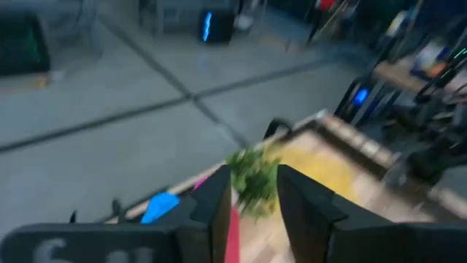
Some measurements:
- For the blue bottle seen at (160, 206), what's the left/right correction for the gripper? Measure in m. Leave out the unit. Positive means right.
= -0.118
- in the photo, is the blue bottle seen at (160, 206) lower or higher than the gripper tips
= lower
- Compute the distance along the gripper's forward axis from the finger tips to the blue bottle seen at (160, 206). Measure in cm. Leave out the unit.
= 18.7
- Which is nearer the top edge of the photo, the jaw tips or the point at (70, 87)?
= the point at (70, 87)
